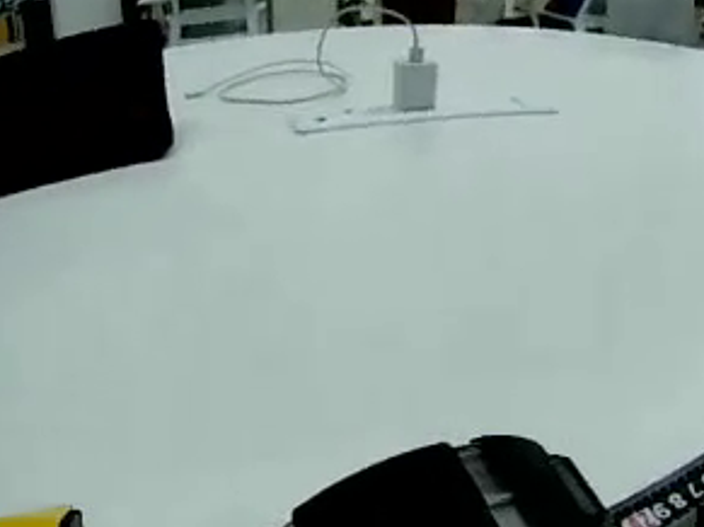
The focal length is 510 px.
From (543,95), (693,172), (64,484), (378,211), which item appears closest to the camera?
(64,484)

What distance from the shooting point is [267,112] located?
1.725 ft

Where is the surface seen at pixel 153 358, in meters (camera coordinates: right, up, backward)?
(-0.096, -0.045, -0.232)

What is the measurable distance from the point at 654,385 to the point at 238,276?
0.732 ft

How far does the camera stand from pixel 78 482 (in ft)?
0.567

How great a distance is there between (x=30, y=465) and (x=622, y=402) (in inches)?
10.22

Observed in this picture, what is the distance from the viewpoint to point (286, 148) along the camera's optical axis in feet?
1.432

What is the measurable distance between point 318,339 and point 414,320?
0.158ft

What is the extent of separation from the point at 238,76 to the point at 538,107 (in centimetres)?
39.5

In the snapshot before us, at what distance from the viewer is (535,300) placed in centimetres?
25.8

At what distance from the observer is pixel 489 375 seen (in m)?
0.217

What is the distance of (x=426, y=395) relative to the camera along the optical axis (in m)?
0.210

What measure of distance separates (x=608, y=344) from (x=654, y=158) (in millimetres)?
291

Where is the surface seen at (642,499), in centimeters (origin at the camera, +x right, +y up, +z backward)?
(10.2, -8.6, -15.0)

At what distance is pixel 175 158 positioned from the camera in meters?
0.431

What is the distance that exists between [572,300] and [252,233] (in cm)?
19.6

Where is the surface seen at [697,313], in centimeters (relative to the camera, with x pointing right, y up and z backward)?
(19.3, -2.8, -24.1)

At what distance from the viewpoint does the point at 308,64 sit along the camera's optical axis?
27.79 inches

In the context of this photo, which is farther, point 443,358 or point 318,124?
point 318,124

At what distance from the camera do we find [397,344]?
23.6 cm

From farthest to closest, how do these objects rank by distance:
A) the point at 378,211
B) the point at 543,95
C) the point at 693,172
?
the point at 543,95 > the point at 693,172 > the point at 378,211

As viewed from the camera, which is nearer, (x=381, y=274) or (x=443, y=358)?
(x=443, y=358)

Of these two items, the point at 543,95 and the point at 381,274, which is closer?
the point at 381,274
